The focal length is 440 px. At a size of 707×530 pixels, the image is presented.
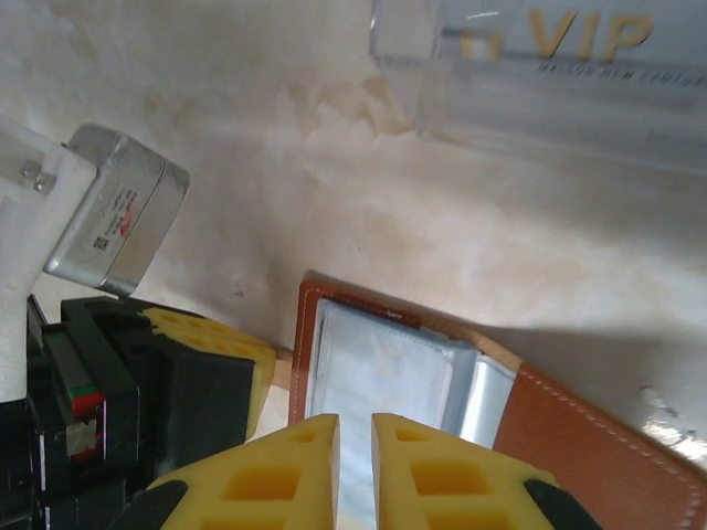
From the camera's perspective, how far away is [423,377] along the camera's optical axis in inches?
6.48

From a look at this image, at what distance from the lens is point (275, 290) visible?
0.21 m

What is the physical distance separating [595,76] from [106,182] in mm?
133

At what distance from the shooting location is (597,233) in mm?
137

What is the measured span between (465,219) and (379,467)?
107 mm

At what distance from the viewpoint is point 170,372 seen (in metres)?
0.14

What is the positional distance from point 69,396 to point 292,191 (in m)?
0.12

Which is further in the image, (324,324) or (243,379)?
(324,324)

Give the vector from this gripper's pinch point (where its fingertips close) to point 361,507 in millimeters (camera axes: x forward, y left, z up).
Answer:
(99, -3, -71)

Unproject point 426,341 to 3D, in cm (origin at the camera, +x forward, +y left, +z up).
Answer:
(16.3, -2.7, -2.7)

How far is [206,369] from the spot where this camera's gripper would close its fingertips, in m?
0.08

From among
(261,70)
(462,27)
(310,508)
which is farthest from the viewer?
(261,70)

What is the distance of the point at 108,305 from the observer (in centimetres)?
16.3

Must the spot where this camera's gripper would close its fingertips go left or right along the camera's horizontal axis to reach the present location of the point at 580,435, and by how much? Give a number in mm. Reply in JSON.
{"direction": "right", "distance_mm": 66}

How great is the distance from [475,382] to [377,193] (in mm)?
81

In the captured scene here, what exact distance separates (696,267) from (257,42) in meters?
0.18

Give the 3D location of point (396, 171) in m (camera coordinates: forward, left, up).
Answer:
(0.167, -0.016, 0.038)

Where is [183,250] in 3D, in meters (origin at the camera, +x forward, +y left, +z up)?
(0.238, 0.093, 0.011)

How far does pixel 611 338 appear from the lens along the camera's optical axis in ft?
0.46

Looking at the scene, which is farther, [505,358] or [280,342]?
[280,342]

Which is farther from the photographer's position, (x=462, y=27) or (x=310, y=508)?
(x=462, y=27)

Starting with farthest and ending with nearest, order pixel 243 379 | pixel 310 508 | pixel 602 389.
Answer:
pixel 243 379
pixel 602 389
pixel 310 508

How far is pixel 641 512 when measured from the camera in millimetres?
112

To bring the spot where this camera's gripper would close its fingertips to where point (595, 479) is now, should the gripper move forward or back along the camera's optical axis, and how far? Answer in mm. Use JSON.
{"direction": "forward", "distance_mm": 29}

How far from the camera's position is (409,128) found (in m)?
0.16

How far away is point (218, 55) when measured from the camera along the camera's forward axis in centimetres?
19.7
